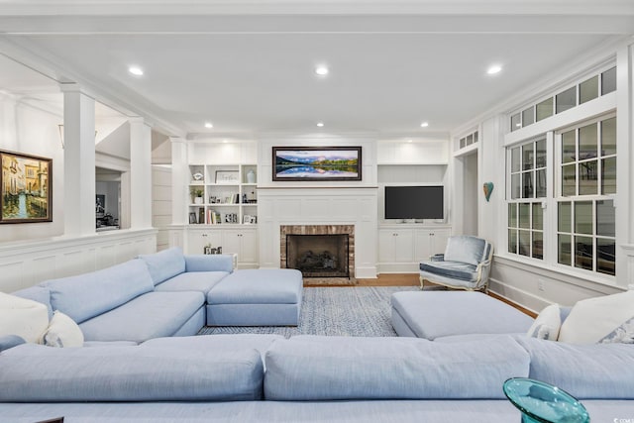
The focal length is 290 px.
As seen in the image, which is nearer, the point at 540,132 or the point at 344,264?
the point at 540,132

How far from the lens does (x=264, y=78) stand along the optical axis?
3145 millimetres

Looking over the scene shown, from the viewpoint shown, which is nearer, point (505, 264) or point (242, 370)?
point (242, 370)

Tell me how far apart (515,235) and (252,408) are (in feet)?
13.6

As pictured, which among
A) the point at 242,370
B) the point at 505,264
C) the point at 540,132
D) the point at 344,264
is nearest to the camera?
the point at 242,370

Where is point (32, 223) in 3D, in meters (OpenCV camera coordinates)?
(-3.79, 0.16, 3.87)

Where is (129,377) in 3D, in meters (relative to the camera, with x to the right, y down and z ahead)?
(-0.61, 0.54, 0.95)

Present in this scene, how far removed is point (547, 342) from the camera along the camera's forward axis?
1102mm

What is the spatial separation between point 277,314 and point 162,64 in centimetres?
273

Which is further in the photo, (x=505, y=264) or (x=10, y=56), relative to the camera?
(x=505, y=264)

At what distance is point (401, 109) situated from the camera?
417 cm

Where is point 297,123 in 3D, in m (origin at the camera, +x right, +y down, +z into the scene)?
(-0.32, -1.46, 4.81)

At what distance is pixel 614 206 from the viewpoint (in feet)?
8.31

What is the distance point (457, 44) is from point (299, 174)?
3.26 meters

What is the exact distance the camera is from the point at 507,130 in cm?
396

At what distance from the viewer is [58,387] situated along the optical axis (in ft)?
3.08

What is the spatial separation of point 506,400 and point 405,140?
5.06m

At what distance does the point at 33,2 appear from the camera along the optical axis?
1999mm

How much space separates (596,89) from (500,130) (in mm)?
1318

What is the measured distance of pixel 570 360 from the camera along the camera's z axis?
1010mm

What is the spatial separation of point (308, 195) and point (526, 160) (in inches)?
126

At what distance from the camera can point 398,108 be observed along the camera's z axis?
4.12 metres

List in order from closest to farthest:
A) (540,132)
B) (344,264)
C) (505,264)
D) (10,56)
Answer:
(10,56), (540,132), (505,264), (344,264)
